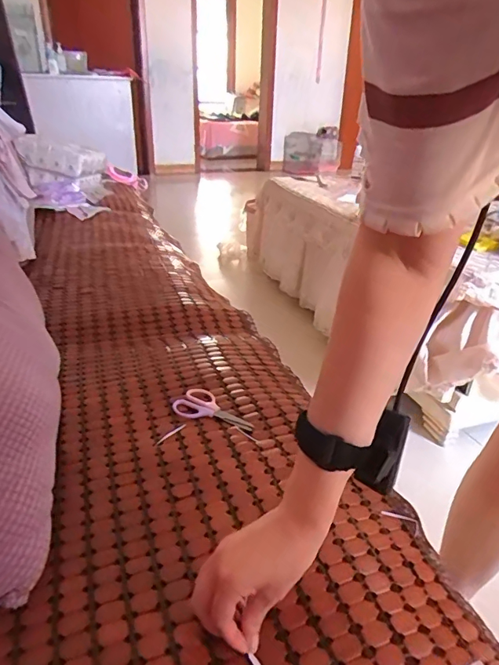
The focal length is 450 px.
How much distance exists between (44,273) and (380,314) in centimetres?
91.7

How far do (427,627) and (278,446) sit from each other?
23.6 centimetres

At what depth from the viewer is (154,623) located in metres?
0.374

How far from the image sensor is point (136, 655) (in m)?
0.352

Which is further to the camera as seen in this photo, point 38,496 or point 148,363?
point 148,363

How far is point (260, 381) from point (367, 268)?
398 millimetres

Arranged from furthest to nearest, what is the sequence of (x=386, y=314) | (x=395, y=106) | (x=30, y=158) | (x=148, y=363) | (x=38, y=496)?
(x=30, y=158), (x=148, y=363), (x=38, y=496), (x=386, y=314), (x=395, y=106)

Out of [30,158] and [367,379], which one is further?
[30,158]

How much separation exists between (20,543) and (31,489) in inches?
1.77

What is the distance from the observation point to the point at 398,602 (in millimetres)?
397

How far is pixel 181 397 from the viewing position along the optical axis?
0.646 metres

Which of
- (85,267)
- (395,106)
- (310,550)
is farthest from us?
(85,267)

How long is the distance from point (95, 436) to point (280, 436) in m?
0.233

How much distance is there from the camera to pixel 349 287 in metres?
0.325

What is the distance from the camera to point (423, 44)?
0.740 feet

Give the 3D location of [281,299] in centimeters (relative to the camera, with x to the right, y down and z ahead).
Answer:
(15.5, -16.2, 220.9)

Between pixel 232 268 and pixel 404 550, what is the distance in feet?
6.627

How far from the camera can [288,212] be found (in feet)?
6.003

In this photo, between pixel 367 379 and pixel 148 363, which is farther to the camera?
pixel 148 363

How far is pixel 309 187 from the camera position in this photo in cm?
191.4

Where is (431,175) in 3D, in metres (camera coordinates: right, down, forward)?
(0.105, -0.091, 0.261)

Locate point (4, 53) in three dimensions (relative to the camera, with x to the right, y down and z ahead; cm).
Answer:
(-118.0, -134.3, 218.2)

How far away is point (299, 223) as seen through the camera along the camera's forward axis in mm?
1725
